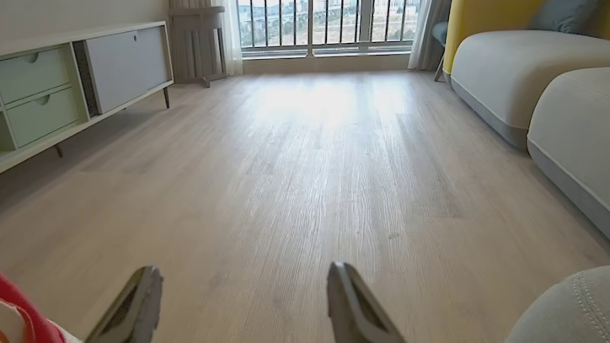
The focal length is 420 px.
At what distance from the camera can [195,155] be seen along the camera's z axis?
1806 millimetres

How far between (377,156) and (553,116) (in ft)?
1.967

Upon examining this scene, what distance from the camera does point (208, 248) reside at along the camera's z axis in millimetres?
1113

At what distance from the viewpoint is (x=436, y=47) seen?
3431mm

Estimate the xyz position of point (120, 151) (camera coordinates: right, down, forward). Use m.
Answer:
(-0.879, -0.100, 1.901)

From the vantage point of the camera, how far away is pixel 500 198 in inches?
53.92

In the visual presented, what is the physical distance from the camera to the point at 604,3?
81.88 inches

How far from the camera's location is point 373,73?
3.469 m

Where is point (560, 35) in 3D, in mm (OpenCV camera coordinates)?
(1087, -577, 2012)

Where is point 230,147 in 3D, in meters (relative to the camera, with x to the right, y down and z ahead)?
(-0.345, -0.108, 1.905)

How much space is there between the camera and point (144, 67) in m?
2.256

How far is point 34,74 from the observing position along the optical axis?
143.6 centimetres

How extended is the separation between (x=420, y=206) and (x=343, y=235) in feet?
0.983

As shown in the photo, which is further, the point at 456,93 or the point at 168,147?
the point at 456,93

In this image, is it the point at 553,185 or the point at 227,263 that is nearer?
the point at 227,263

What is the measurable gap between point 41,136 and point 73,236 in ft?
1.772

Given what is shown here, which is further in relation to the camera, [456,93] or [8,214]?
[456,93]

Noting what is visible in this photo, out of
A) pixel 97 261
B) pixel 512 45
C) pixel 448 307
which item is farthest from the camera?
pixel 512 45

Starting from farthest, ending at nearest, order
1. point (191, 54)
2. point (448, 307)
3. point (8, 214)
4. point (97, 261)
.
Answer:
point (191, 54), point (8, 214), point (97, 261), point (448, 307)

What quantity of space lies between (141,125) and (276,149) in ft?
3.121

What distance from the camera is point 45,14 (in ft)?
6.308

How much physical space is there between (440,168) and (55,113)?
149.5cm

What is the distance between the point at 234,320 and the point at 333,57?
121.67 inches
